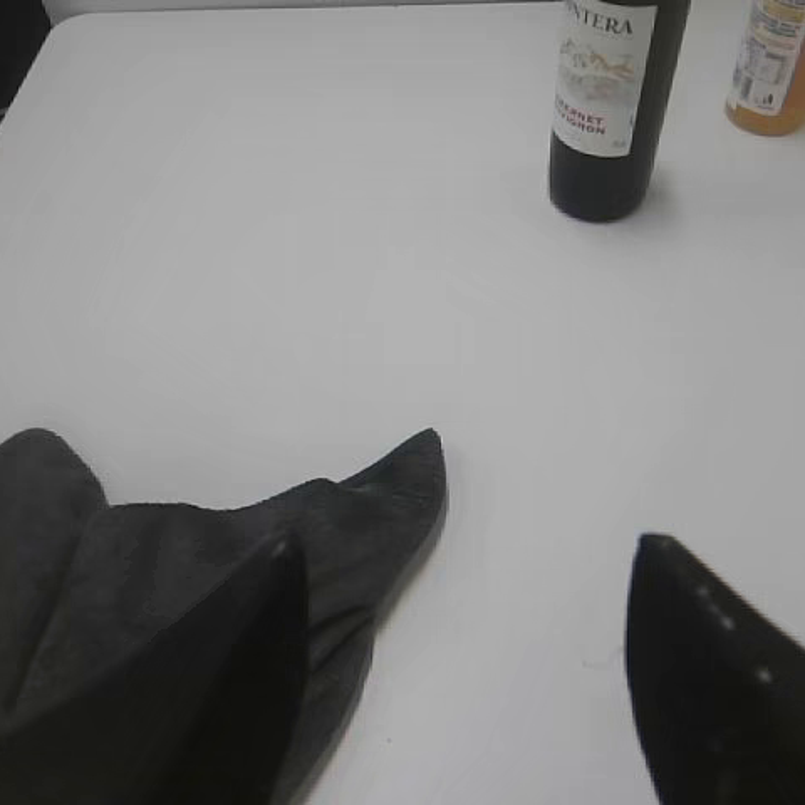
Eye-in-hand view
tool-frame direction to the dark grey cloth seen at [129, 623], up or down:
Down
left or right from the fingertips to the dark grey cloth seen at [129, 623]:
Left
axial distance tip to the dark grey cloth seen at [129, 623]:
5.6 in
